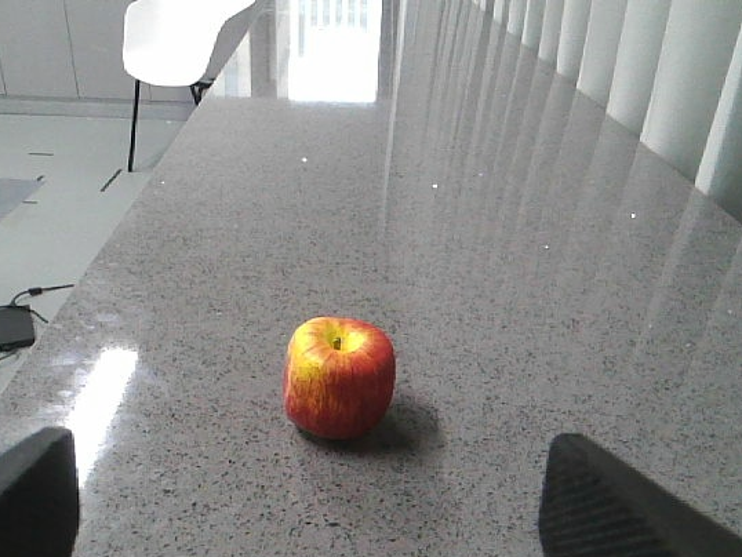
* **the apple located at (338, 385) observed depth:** 0.387 meters
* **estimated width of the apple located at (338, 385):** 0.065 meters
